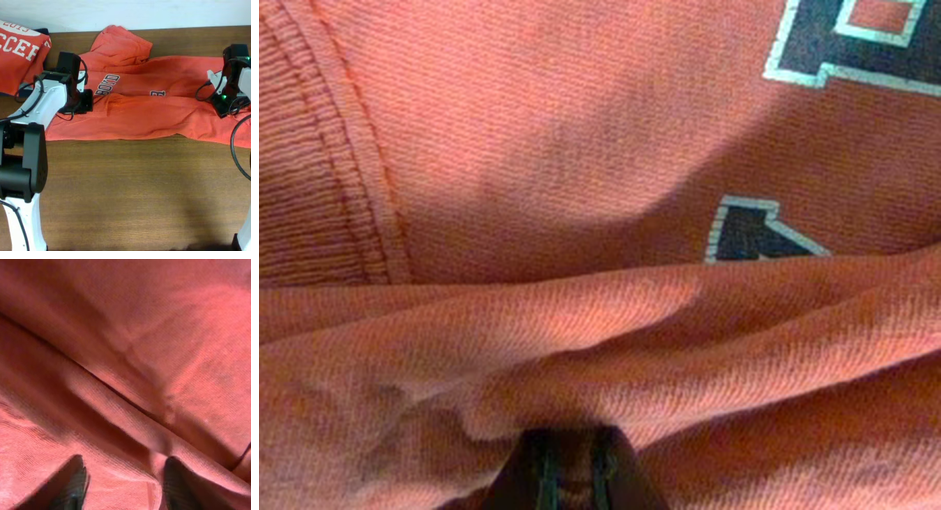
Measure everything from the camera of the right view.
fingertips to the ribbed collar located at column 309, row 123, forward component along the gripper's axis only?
about 12mm
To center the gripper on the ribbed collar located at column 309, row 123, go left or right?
left
